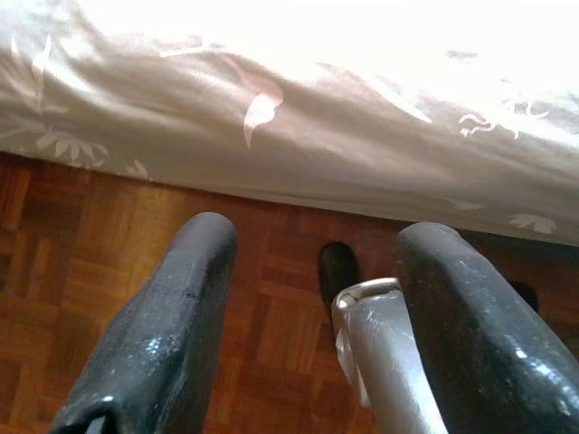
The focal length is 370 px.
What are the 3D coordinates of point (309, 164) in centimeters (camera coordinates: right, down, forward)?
(1.4, -4.5, 30.5)

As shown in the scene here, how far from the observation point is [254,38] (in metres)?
0.27

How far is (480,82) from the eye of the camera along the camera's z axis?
0.24 meters

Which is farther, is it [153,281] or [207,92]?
[207,92]

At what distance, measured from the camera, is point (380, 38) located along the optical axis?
253 millimetres

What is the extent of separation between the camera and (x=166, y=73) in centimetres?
28.1

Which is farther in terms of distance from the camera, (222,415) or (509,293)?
(222,415)

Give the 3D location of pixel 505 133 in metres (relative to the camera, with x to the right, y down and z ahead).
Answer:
(0.146, -0.058, 0.250)

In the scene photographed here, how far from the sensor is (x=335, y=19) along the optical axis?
0.844ft

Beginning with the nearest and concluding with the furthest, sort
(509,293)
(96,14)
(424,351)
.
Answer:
(509,293) → (424,351) → (96,14)

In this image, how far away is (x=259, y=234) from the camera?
69.5 centimetres

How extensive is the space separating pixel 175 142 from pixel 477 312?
307 millimetres

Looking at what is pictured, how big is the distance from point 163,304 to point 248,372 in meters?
0.70

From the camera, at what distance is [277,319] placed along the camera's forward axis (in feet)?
2.28

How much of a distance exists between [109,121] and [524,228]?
1.314ft

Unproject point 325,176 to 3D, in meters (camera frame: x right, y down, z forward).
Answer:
(0.028, -0.036, 0.317)

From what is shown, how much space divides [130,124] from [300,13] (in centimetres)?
17.0

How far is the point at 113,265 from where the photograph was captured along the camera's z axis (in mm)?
722

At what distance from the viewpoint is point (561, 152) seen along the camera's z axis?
0.813 ft

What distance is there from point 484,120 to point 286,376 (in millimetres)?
594

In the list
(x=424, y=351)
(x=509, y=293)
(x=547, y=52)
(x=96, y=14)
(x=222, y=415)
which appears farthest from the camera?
(x=222, y=415)

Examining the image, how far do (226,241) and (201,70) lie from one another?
0.23 m

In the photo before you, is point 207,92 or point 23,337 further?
point 23,337
